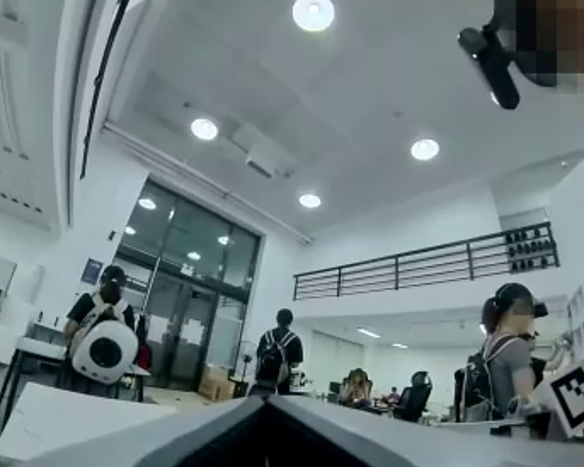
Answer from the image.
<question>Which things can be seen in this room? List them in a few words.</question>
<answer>People, backpacks, ceiling lights, glass doors, railing, chair</answer>
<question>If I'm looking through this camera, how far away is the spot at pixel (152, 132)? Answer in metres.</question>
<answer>The depth of the spot at pixel (152, 132) is 5.39 m.</answer>
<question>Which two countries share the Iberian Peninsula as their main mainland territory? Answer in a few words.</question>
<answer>Spain and Portugal</answer>
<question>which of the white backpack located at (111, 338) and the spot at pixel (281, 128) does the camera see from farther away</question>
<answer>Of the two, the white backpack located at (111, 338) and the spot at pixel (281, 128), the farther is the spot at pixel (281, 128).</answer>
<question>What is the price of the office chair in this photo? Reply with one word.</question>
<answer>Unknown</answer>
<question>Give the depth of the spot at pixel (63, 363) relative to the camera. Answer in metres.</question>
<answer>From the viewpoint of this photo, the spot at pixel (63, 363) is 1.11 m away.</answer>
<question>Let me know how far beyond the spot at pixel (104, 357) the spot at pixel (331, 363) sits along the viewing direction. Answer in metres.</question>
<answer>Relative to the spot at pixel (104, 357), the spot at pixel (331, 363) is further back by 6.06 m.</answer>
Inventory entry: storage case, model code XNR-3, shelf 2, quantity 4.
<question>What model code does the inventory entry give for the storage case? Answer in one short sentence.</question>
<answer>The model code is XNR-3.</answer>
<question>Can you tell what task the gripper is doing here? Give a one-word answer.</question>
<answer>Unclear</answer>
